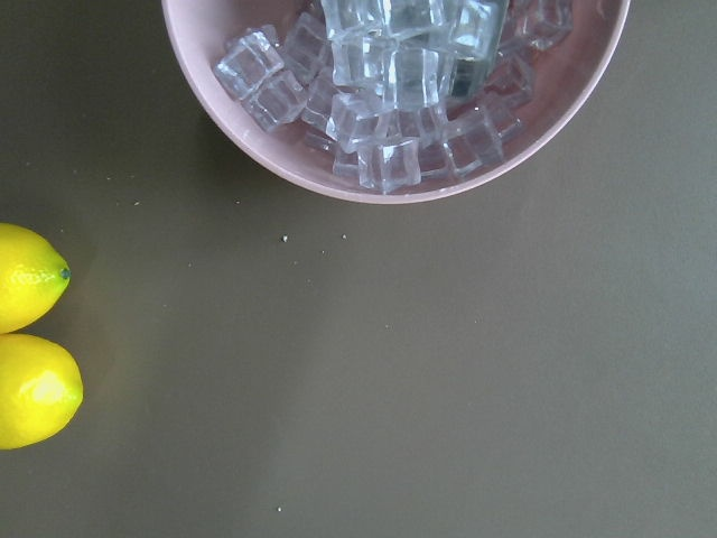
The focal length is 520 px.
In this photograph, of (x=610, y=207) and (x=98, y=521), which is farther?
(x=98, y=521)

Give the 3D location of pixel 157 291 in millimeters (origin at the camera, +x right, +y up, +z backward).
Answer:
(-127, -15, -325)

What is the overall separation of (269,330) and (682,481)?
0.867 feet

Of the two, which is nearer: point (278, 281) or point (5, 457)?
point (278, 281)

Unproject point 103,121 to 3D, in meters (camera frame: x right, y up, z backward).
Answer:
(-0.158, 0.090, -0.319)

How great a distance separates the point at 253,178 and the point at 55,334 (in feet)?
0.539

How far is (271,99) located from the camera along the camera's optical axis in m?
0.252

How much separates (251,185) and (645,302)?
0.243 meters

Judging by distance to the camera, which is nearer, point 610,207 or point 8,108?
point 610,207

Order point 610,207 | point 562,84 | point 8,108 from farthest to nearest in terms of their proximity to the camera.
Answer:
point 8,108
point 610,207
point 562,84

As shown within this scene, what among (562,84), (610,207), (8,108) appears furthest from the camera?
(8,108)

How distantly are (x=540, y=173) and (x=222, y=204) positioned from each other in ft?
0.625

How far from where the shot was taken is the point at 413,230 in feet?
1.015

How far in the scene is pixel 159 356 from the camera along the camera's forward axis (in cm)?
32.8

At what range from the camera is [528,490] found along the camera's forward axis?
31.5cm

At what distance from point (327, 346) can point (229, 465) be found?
101 millimetres

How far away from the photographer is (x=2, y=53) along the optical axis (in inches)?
12.65

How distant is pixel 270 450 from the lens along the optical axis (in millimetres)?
327

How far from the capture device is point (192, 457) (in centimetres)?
33.2

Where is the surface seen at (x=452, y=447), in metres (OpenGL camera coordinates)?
(0.056, -0.110, -0.317)

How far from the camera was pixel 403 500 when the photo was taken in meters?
0.322

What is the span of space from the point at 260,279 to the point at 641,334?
0.229m

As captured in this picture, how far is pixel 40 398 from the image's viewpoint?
0.284 metres
